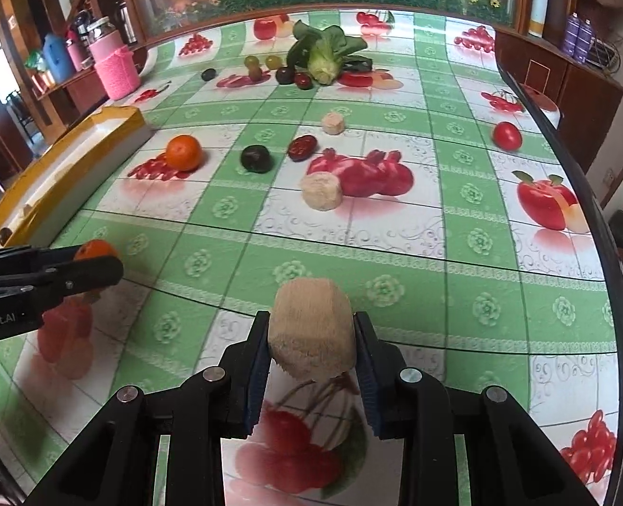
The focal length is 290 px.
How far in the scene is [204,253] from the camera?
198 mm

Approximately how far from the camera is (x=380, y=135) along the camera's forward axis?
0.846 ft

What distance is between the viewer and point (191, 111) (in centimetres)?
32.8

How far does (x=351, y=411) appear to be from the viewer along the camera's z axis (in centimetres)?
13.1

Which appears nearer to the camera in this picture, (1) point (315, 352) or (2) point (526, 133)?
(1) point (315, 352)

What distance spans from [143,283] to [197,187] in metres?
0.098

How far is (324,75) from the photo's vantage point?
0.314 meters

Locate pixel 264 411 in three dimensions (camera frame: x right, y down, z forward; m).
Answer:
(-0.024, 0.082, 0.135)

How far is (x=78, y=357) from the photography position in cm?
15.3

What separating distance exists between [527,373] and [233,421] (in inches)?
6.36

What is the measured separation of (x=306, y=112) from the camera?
0.291 m

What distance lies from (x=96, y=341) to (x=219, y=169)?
180mm

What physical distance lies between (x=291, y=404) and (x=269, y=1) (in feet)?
4.554

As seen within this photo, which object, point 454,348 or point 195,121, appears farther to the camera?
point 195,121

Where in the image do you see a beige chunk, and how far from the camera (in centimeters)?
(312, 335), 10.0 centimeters

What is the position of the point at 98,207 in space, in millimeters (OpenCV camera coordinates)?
(-223, -46, 244)

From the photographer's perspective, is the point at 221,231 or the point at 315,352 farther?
the point at 221,231

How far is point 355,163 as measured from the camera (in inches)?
9.27
